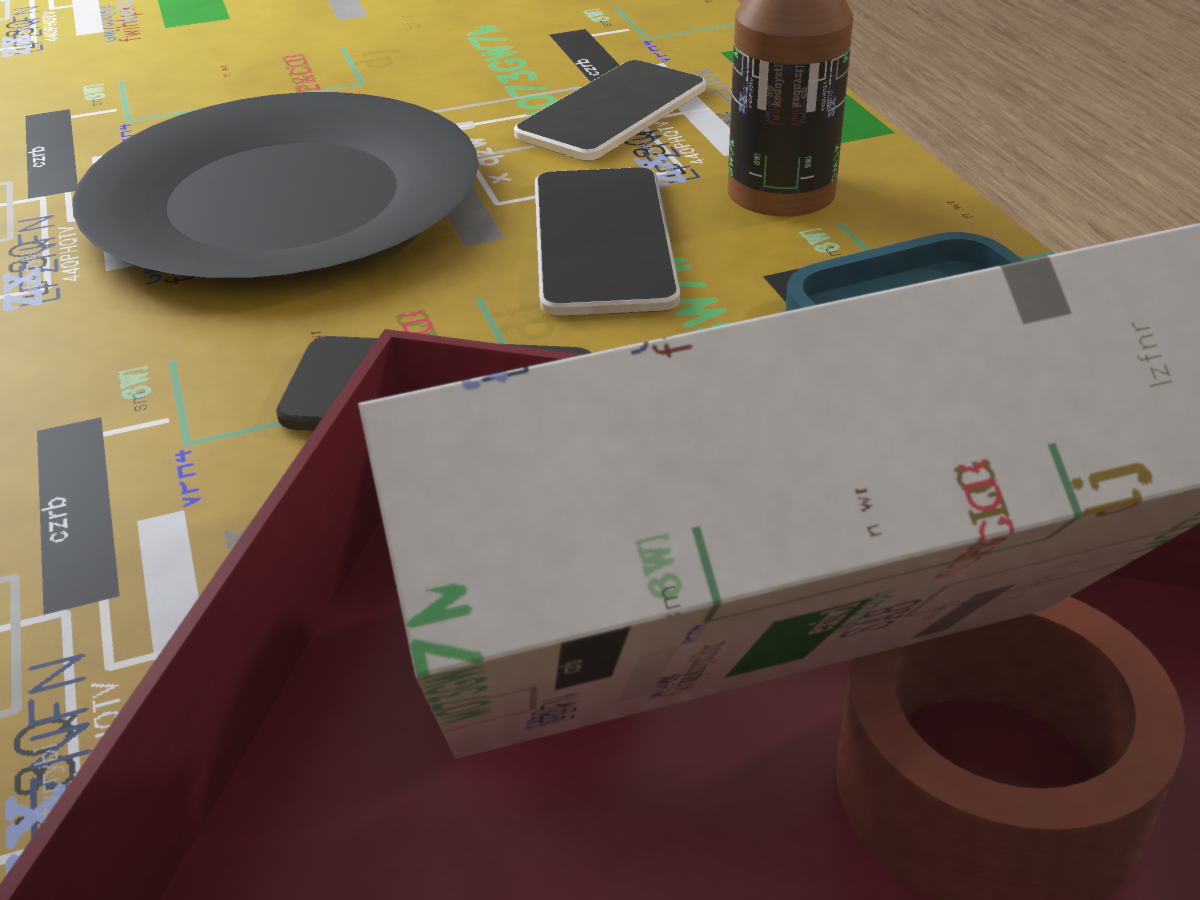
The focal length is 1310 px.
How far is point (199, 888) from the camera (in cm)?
43.1
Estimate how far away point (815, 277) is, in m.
0.700
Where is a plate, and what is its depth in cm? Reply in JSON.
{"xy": [275, 184], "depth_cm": 81.8}
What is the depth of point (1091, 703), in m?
0.453
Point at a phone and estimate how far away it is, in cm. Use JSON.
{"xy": [603, 243], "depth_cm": 74.4}
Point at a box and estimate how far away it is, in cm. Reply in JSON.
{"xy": [788, 487], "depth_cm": 28.7}
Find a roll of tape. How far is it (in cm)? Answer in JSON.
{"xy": [989, 821], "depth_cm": 38.9}
